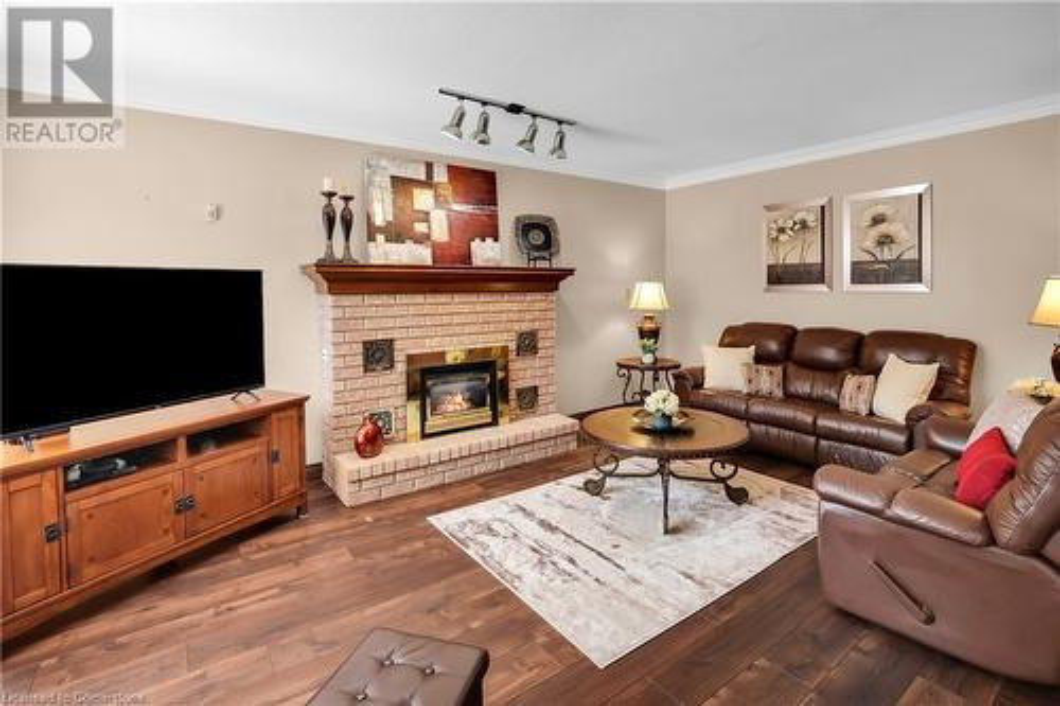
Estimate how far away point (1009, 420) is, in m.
2.568
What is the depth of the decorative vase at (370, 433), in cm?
369.8
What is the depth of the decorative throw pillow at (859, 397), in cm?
396.7
